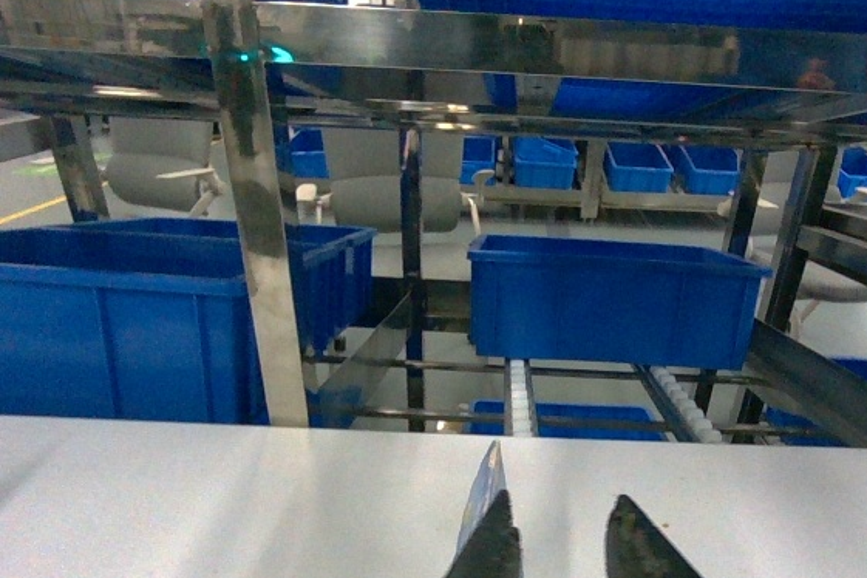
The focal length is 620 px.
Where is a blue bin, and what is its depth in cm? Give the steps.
Location: (677, 323)
Edges: (472, 294), (753, 309)
Span in the image = √((753 - 472)² + (309 - 294)²) = 281 px
True span ≈ 44.7 cm
Depth = focal length × true span / span in the image = 620 × 44.7 / 281 = 98.6 cm
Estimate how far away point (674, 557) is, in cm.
8.5
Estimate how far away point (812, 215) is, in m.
1.140
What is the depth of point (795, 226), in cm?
116.1
